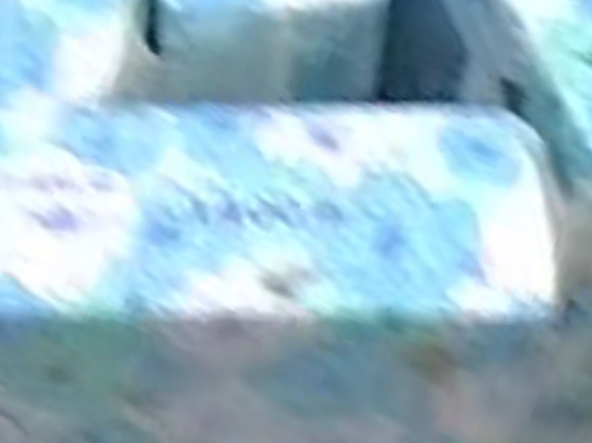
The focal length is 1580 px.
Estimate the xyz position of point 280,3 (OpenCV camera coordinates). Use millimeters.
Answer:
(-6, -82, 595)

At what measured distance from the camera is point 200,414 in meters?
0.554

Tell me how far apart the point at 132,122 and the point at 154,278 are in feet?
0.214

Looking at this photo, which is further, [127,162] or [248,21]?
[248,21]

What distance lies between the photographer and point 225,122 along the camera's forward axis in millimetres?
550

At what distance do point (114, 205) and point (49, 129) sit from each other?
0.135 ft

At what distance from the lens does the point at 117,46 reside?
58.6cm

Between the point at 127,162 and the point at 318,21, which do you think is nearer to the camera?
the point at 127,162

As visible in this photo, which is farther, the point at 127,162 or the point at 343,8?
the point at 343,8

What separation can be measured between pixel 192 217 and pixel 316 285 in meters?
0.049

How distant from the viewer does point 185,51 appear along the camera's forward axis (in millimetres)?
591

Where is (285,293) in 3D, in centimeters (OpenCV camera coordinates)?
(-0.3, 2.3, 50.9)

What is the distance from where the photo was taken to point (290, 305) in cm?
50.8

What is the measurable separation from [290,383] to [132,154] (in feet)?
0.312

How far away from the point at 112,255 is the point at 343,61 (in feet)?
0.504

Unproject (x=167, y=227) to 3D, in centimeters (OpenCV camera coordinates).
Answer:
(-4.3, 0.2, 52.4)

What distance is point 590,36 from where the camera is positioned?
0.593 metres

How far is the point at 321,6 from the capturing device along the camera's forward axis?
60.3 cm

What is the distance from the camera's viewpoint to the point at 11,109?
0.555 meters

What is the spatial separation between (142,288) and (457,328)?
10.3 centimetres

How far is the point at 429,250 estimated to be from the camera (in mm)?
523
